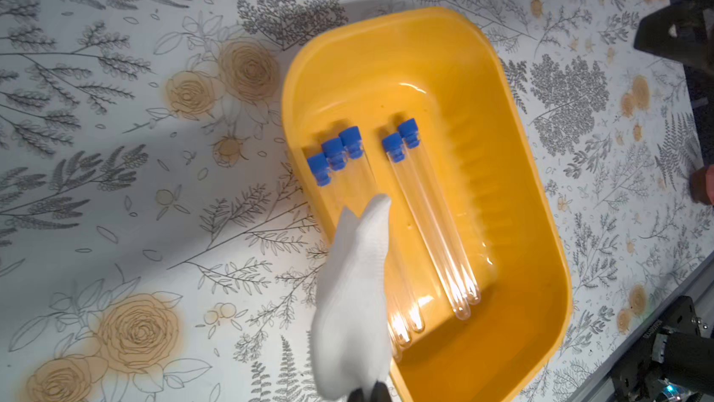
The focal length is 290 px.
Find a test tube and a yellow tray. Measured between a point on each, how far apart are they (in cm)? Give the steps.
Test tube: at (407, 130), depth ≈ 22.9 cm
Yellow tray: at (387, 69), depth ≈ 21.8 cm
Gap in the image plane ≈ 4.3 cm
Depth gap = 22.9 - 21.8 = 1.1 cm
Straight-line distance = √(gap in the image plane² + depth gap²) = √(4.3² + 1.1²) = 4.4 cm
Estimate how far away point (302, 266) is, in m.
0.209
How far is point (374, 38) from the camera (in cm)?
17.2
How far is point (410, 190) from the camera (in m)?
0.240
